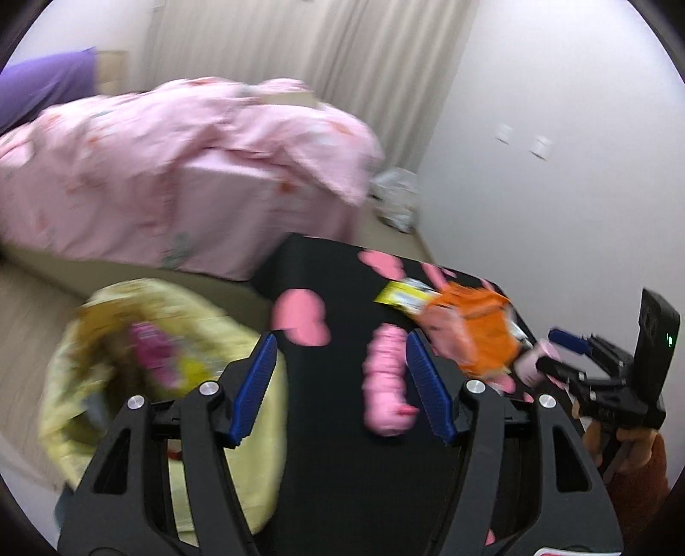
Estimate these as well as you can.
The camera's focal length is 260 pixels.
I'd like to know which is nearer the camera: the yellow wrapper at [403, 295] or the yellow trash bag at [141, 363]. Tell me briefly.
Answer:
Going with the yellow trash bag.
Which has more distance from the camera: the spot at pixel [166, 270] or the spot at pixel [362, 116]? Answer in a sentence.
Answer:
I'd go with the spot at pixel [362, 116].
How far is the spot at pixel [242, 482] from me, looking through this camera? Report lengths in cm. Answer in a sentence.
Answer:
The depth is 13.3 cm.
